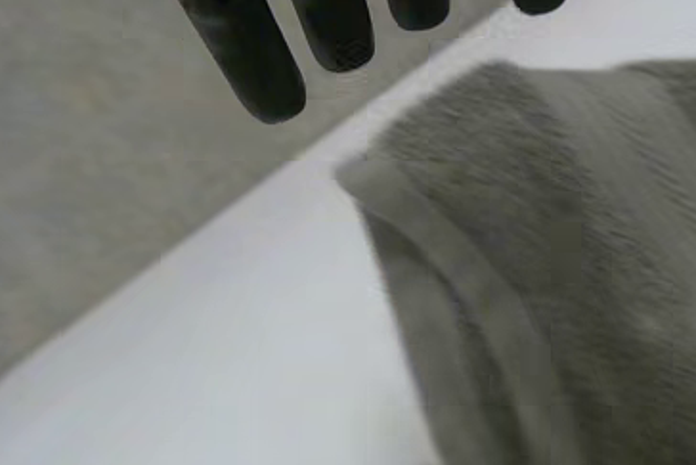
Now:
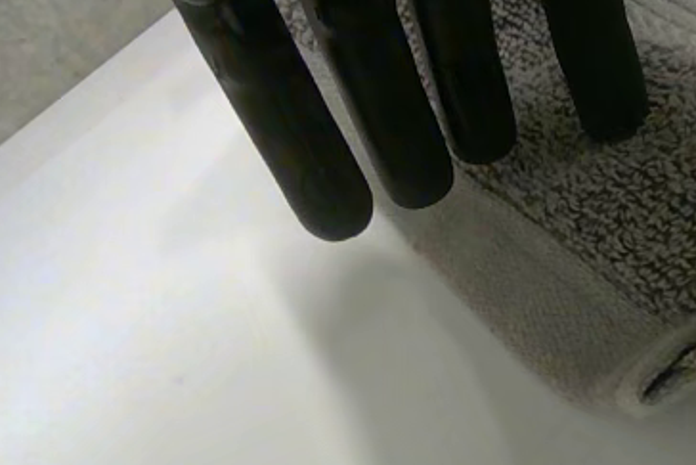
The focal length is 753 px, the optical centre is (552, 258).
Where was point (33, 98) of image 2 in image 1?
[141, 258]
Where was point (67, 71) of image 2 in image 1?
[169, 238]
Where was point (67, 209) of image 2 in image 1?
[162, 361]
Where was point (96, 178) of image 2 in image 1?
[185, 337]
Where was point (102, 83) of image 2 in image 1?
[193, 250]
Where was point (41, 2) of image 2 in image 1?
[155, 189]
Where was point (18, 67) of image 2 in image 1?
[133, 236]
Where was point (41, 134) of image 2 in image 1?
[145, 289]
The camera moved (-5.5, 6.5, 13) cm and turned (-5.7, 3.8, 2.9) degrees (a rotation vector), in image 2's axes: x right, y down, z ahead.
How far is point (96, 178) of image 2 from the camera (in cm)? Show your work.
Match in image 1: (185, 337)
Lens distortion: small
Corrected for the turn = (185, 337) rotated by (5.7, -3.8, -2.9) degrees = (127, 284)
Shift in y = 284 − 178 = 106 px
Pixels from centre = 284 − 258 = 26 px
Depth = (focal length × move down − pixels from centre × move ahead) / shift = (753 × 6.5 − 26 × 13) / 106 = (4894.5 − 338) / 106 = 4556.5 / 106 = 43.0 cm
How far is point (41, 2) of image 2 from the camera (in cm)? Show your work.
Match in image 1: (155, 189)
Lens distortion: too large to triangulate
Estimated depth ≈ 49.8 cm
